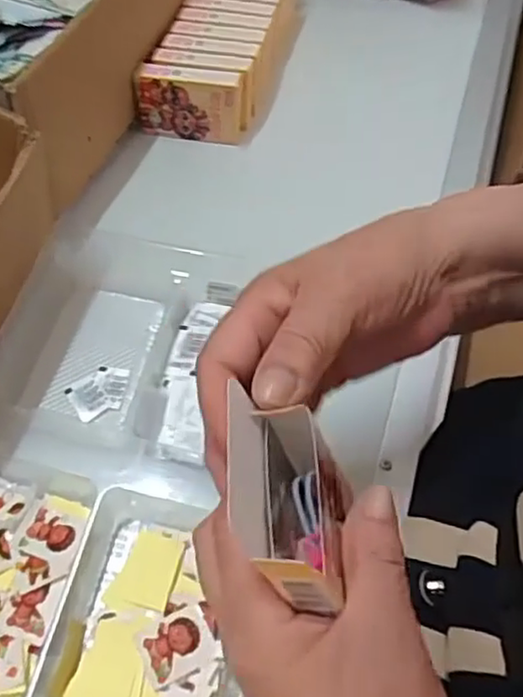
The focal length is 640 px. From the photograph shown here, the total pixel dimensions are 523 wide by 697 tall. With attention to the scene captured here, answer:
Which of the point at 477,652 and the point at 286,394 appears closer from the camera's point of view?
the point at 286,394

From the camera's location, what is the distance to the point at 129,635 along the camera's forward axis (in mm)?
360

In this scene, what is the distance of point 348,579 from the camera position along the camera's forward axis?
24.5 centimetres

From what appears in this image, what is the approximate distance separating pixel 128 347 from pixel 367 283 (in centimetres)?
25.0

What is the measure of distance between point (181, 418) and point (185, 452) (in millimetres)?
23

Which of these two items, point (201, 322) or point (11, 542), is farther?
point (201, 322)

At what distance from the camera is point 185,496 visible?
37.8 cm

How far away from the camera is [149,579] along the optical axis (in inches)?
14.99

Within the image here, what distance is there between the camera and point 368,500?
0.265 meters

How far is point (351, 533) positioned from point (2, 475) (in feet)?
0.811

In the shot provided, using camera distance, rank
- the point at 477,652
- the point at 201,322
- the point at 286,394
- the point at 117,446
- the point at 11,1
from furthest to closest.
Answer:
1. the point at 11,1
2. the point at 201,322
3. the point at 117,446
4. the point at 477,652
5. the point at 286,394

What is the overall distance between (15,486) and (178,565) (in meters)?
0.115

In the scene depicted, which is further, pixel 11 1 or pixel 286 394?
pixel 11 1

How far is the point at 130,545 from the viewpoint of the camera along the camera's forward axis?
0.393 m

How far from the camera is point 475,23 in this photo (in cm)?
73.7

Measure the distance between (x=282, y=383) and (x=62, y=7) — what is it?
0.480m

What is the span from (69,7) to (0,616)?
505 mm

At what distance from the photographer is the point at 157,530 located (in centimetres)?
39.7

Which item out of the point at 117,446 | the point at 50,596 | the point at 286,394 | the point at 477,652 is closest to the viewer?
the point at 286,394

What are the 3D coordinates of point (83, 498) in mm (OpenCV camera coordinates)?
(-114, 95, 402)

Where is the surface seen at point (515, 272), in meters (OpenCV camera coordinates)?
(0.117, -0.037, 0.316)

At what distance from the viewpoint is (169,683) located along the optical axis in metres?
0.346

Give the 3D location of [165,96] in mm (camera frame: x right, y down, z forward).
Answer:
(-86, -226, 545)
